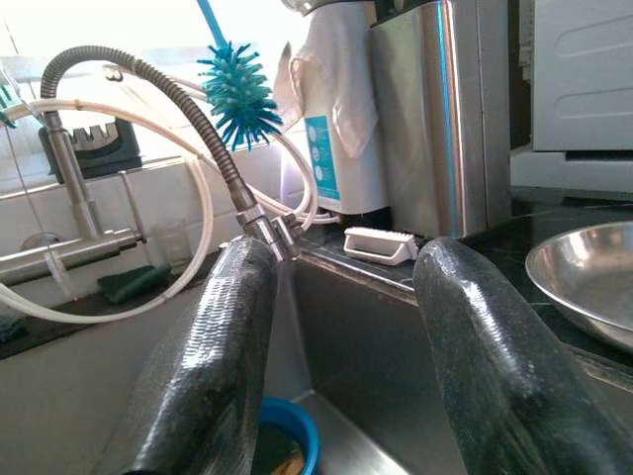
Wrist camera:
<question>Compute the norm of the vector from the spot at pixel x=147, y=310 to the spot at pixel x=35, y=47. (in millimetres)</question>
<answer>333 mm</answer>
<question>What's the depth to the spot at pixel x=60, y=348? (in millimetres)</question>
<answer>385 mm</answer>
<question>what's the real distance the spot at pixel x=23, y=244 to the spot at pixel x=380, y=88
(in millimetres)</question>
<answer>405 mm</answer>
<question>The spot at pixel x=573, y=33 and the spot at pixel x=23, y=244: which is further from the camera?</question>
<answer>the spot at pixel x=573, y=33</answer>
<question>Length of the straight line joining the spot at pixel x=60, y=348 and the spot at pixel x=125, y=111? (in millimetres)</question>
<answer>243 mm</answer>
<question>Along the viewing direction, how far away is the spot at pixel x=380, y=88? (in millimetres)</question>
<answer>415 mm</answer>
<question>quick check: the spot at pixel x=35, y=47 or the spot at pixel x=125, y=111 closer to cam?</question>
<answer>the spot at pixel x=125, y=111</answer>
<question>Camera distance of the spot at pixel x=147, y=310? (in millimetres)</question>
<answer>410 mm</answer>
